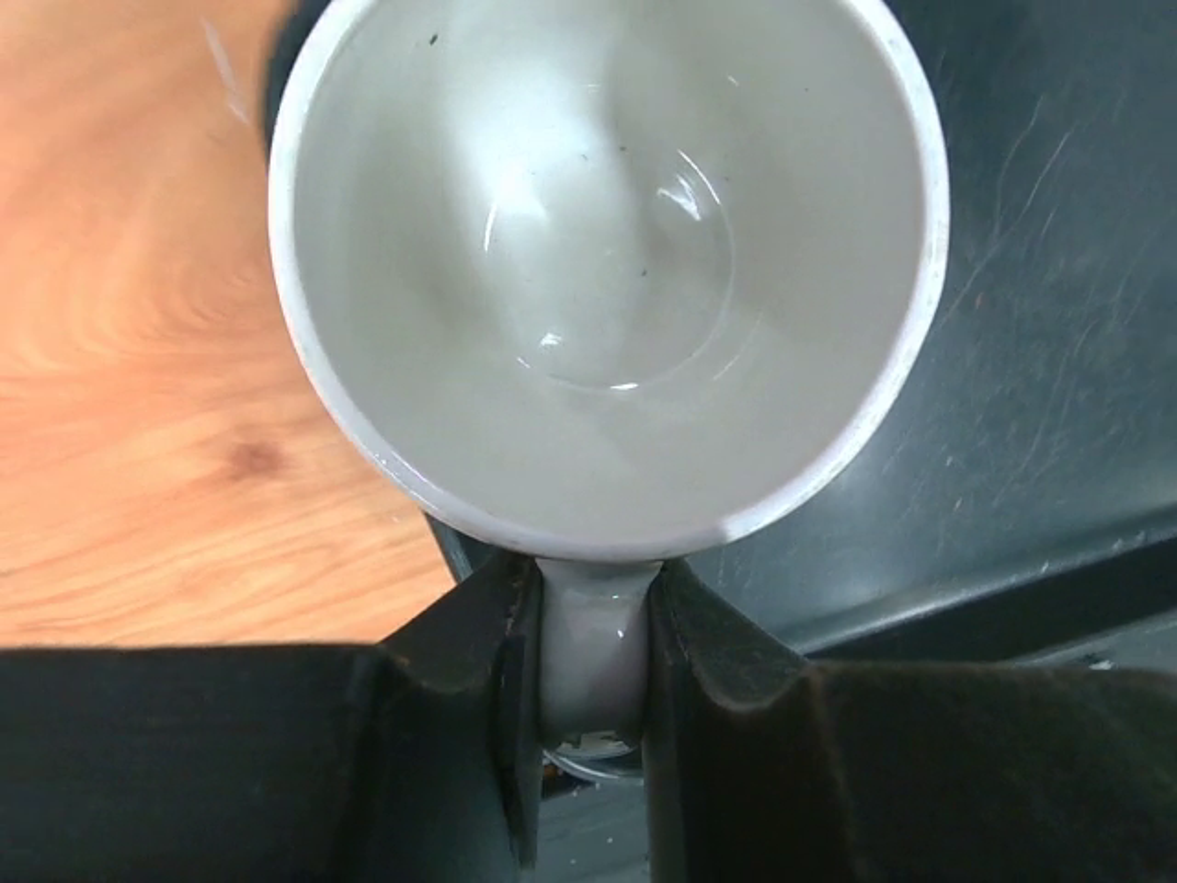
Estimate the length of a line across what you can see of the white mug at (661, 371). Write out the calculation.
Real size ≈ 7.4 cm
Endpoints: (308, 371), (907, 371)
Apparent size = 907 - 308 = 599 px
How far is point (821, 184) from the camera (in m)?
0.107
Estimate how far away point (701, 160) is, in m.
0.132
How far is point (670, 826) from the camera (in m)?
0.095
